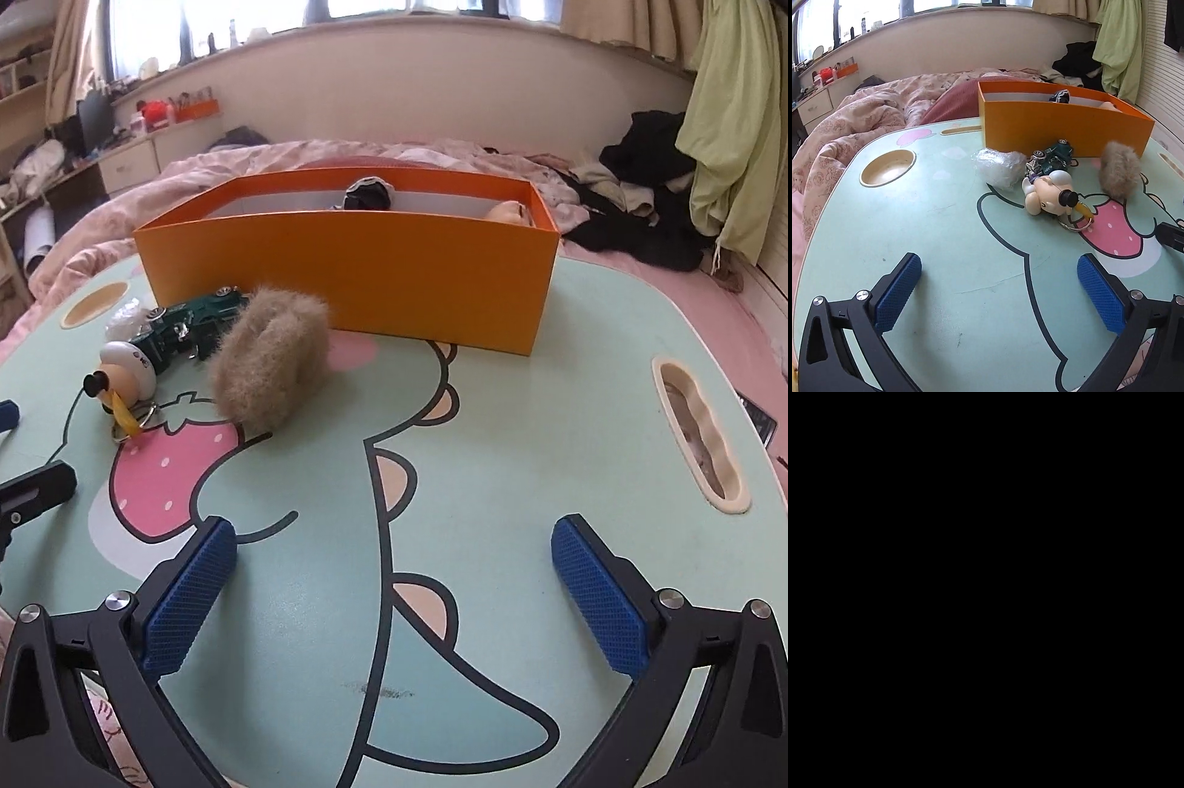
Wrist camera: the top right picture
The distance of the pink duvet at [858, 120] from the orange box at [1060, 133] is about 47.8 centimetres.
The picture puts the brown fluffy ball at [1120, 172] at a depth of 13.5 centimetres.
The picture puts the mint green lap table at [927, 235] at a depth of 13.3 centimetres.
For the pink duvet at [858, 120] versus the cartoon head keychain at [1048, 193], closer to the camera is the cartoon head keychain.
